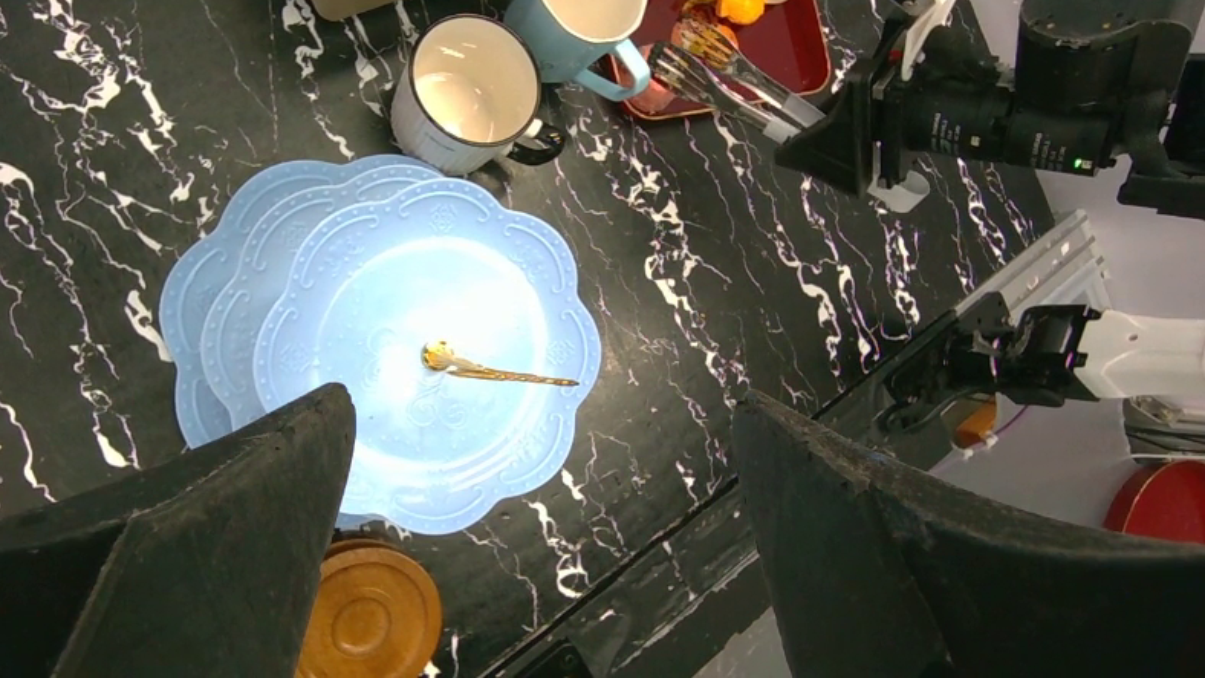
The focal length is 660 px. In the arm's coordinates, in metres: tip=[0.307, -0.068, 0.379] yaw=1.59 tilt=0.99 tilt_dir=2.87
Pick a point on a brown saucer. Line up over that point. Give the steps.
Brown saucer: at (375, 612)
Going straight down, the gripper lands at: (403, 376)
Offset right in the image ≈ 0.016 m, after correcting for the viewing angle (in raw pixels, the point is left of the landing spot)
Offset up in the image ≈ -0.168 m
Image right, in the arm's axes = (cos(yaw), sin(yaw)) = (cos(1.59), sin(1.59)) = (-0.019, 1.000)
Image up, in the arm's axes = (-sin(yaw), cos(yaw)) = (-1.000, -0.019)
Move = offset right * image right + offset up * image up = 0.016 * (-0.019, 1.000) + (-0.168) * (-1.000, -0.019) = (0.168, 0.019) m
Target = tip + move = (0.307, -0.068) + (0.168, 0.019) = (0.475, -0.049) m
Distance to move = sqrt(0.168^2 + 0.019^2) = 0.169 m
Lined up before moving (within 0.02 m)? 0.169 >= 0.02, so no
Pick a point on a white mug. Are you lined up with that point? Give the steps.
White mug: at (465, 100)
Going straight down, the gripper lands at: (403, 376)
Offset right in the image ≈ 0.058 m
Offset up in the image ≈ 0.173 m
Image right, in the arm's axes = (cos(yaw), sin(yaw)) = (cos(1.59), sin(1.59)) = (-0.019, 1.000)
Image up, in the arm's axes = (-sin(yaw), cos(yaw)) = (-1.000, -0.019)
Move = offset right * image right + offset up * image up = 0.058 * (-0.019, 1.000) + 0.173 * (-1.000, -0.019) = (-0.174, 0.055) m
Target = tip + move = (0.307, -0.068) + (-0.174, 0.055) = (0.133, -0.013) m
Distance to move = sqrt((-0.174)^2 + 0.055^2) = 0.182 m
Lined up (within 0.02 m)? 0.182 >= 0.02, so no
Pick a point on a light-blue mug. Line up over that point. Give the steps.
Light-blue mug: at (574, 16)
Going straight down, the gripper lands at: (403, 376)
Offset right in the image ≈ 0.129 m
Offset up in the image ≈ 0.236 m
Image right, in the arm's axes = (cos(yaw), sin(yaw)) = (cos(1.59), sin(1.59)) = (-0.019, 1.000)
Image up, in the arm's axes = (-sin(yaw), cos(yaw)) = (-1.000, -0.019)
Move = offset right * image right + offset up * image up = 0.129 * (-0.019, 1.000) + 0.236 * (-1.000, -0.019) = (-0.238, 0.125) m
Target = tip + move = (0.307, -0.068) + (-0.238, 0.125) = (0.069, 0.057) m
Distance to move = sqrt((-0.238)^2 + 0.125^2) = 0.269 m
Lined up before moving (within 0.02 m)? 0.269 >= 0.02, so no
